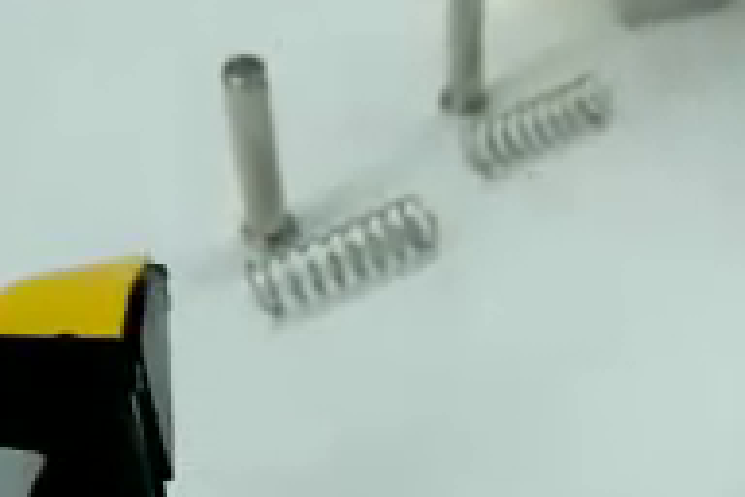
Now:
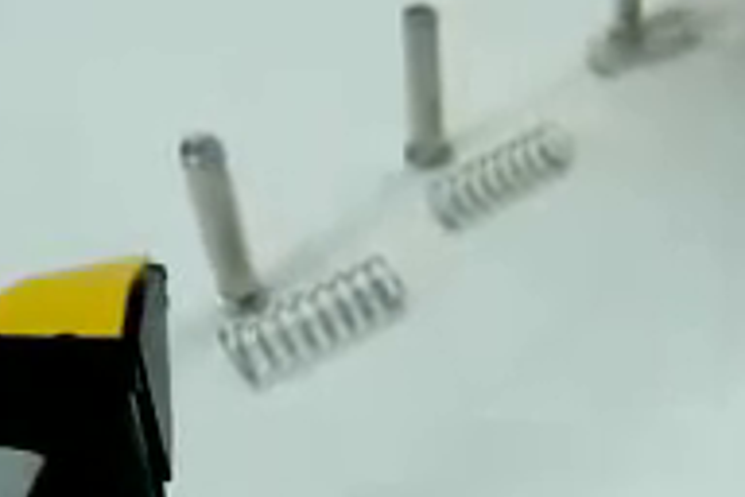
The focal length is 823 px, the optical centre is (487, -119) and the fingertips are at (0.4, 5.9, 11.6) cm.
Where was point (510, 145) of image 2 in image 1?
[548, 96]
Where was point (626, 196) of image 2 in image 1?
[663, 151]
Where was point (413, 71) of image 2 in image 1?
[454, 14]
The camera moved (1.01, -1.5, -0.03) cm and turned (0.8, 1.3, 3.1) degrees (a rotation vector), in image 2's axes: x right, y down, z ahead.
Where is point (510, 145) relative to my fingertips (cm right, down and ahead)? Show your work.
In image 1: (548, 96)
Lens distortion: too large to triangulate
Estimated depth ~ 27.0 cm
Right of the camera ~ 0.8 cm
Down from the camera ~ 9.0 cm
Offset = (right, down, depth) - fingertips = (0.8, 9.0, 27.0) - (0.4, 5.9, 11.6) = (0.4, 3.1, 15.4) cm
Between the fingers? no
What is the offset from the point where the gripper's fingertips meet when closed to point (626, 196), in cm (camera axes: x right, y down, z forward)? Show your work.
In image 1: (663, 151)
Lens distortion: too large to triangulate
Estimated depth ~ 25.5 cm
Right of the camera ~ 4.6 cm
Down from the camera ~ 10.4 cm
Offset = (right, down, depth) - fingertips = (4.6, 10.4, 25.5) - (0.4, 5.9, 11.6) = (4.2, 4.5, 13.9) cm
Between the fingers? no
